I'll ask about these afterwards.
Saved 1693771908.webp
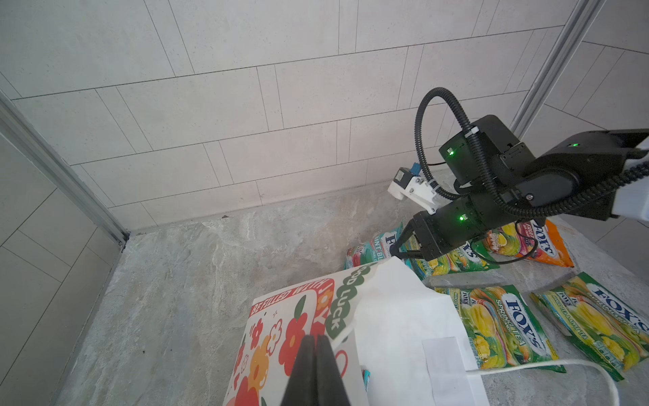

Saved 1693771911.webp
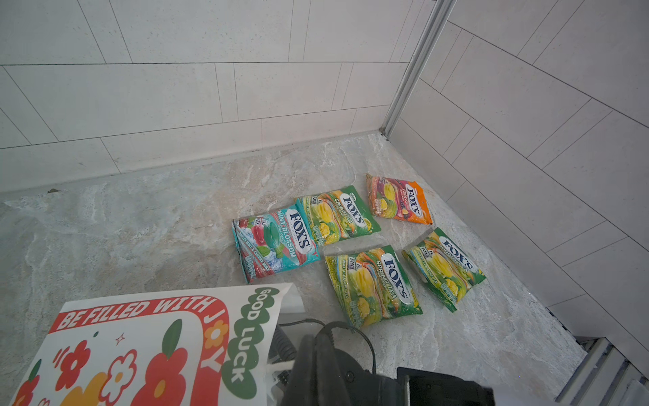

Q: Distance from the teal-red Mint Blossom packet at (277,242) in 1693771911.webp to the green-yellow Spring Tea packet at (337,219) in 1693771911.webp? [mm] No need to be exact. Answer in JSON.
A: {"value_mm": 140}
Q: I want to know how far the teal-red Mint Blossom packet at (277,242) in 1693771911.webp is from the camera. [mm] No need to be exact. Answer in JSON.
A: {"value_mm": 432}
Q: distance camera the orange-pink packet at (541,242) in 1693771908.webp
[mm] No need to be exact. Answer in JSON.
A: {"value_mm": 498}
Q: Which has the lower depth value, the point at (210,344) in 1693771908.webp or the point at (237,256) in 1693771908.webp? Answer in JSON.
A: {"value": "point at (210,344) in 1693771908.webp"}
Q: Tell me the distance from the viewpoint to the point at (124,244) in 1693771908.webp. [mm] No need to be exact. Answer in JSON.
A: {"value_mm": 641}
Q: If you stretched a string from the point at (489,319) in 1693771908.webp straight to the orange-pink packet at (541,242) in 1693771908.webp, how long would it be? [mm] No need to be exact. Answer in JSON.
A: {"value_mm": 256}
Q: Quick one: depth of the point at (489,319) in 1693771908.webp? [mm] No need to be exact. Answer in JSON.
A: {"value_mm": 385}
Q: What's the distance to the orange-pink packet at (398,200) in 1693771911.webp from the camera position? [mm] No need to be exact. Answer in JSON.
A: {"value_mm": 557}
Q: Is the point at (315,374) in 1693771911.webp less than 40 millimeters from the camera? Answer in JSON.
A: {"value": false}
